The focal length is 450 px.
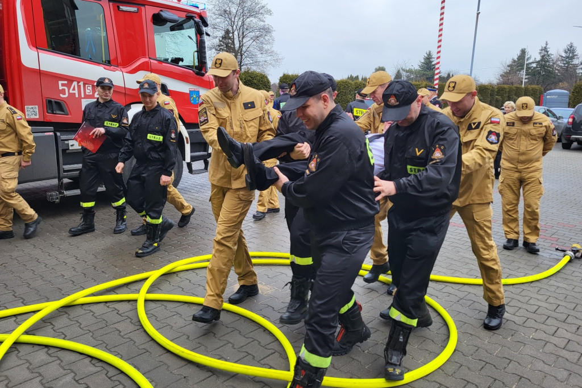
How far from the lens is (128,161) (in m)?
7.64

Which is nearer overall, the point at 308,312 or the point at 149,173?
the point at 308,312

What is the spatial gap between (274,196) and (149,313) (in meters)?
4.16

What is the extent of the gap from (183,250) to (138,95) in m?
3.44

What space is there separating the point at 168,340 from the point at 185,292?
110cm

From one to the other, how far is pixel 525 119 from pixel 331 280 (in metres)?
4.78

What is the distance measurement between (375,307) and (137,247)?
3.24 metres

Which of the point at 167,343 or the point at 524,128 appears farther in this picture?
the point at 524,128

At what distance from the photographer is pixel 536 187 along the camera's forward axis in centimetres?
599

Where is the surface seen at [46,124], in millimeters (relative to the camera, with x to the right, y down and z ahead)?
(-3796, -1083, 6980)

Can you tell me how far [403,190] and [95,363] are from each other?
250cm

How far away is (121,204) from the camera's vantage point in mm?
6492

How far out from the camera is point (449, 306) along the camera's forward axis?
169 inches

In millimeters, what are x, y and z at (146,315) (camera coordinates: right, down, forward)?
(-1277, 1076, 3980)

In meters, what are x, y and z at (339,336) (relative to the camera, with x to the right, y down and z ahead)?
(0.37, 1.09, 3.44)

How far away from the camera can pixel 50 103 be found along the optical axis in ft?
22.6

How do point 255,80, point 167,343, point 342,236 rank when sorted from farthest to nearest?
point 255,80 > point 167,343 > point 342,236

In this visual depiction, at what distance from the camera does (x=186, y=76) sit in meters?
8.46

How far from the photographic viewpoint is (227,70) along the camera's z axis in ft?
12.4

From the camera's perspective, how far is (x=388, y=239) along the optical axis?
3498 mm

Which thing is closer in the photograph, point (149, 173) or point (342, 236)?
point (342, 236)

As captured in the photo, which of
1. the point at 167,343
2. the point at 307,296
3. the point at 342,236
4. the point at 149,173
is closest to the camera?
the point at 342,236

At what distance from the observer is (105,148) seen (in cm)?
639
